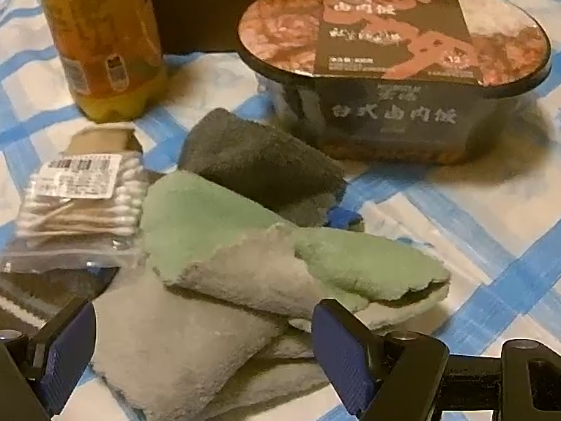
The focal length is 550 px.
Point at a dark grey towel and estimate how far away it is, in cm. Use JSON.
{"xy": [256, 163], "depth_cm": 30.8}
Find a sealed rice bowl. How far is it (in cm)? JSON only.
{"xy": [395, 68], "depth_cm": 30.2}
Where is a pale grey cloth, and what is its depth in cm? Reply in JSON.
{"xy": [183, 346], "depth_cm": 24.0}
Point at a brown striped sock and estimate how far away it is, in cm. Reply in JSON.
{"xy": [18, 299], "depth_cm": 31.3}
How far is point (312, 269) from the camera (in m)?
0.263
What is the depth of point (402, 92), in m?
0.308
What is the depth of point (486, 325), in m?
0.269
